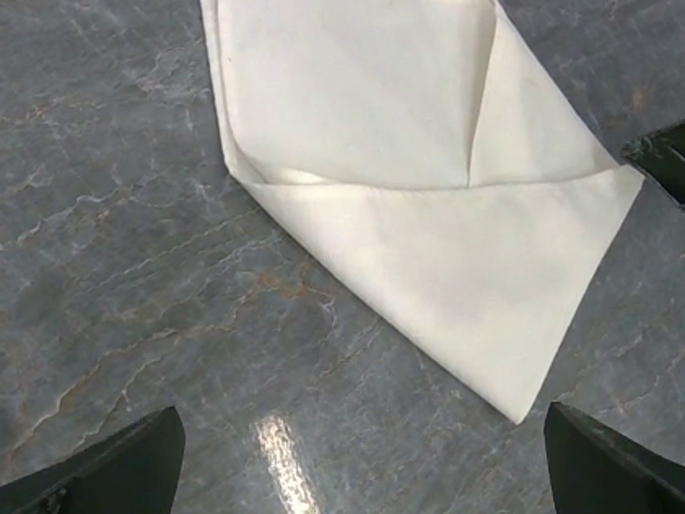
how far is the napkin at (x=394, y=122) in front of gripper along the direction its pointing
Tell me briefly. The approach-axis offset between the TCP and the napkin at (x=394, y=122) is 0.306 meters.
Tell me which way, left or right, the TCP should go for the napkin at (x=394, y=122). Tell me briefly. Aligning the TCP with the napkin at (x=394, y=122) requires a shift to the right.
